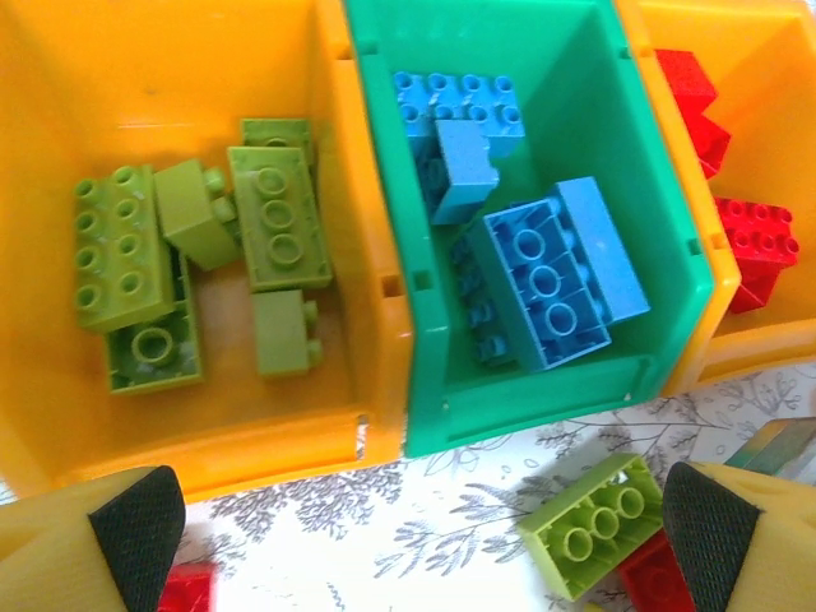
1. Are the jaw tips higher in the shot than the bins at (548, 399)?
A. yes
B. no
B. no
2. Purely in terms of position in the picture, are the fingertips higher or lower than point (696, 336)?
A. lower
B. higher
A. lower
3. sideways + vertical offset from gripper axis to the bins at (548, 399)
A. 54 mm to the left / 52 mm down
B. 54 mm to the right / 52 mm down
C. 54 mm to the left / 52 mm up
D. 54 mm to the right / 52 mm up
B. 54 mm to the right / 52 mm down
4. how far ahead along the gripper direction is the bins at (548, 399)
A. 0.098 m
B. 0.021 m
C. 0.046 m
A. 0.098 m
